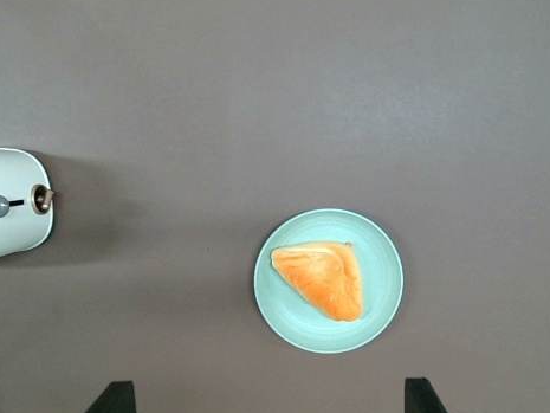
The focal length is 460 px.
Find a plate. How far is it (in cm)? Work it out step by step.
Pixel: (289, 314)
Opposite edges: (254, 281), (402, 281)
Size in pixels = 402 − 254 = 148 px
Physical size ≈ 19.9 cm
Depth = focal length × physical size ÷ size in pixels = 460 × 19.9 ÷ 148 = 61.9 cm
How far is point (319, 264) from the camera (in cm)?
59.3
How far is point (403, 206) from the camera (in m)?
0.617
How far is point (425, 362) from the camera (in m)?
0.645
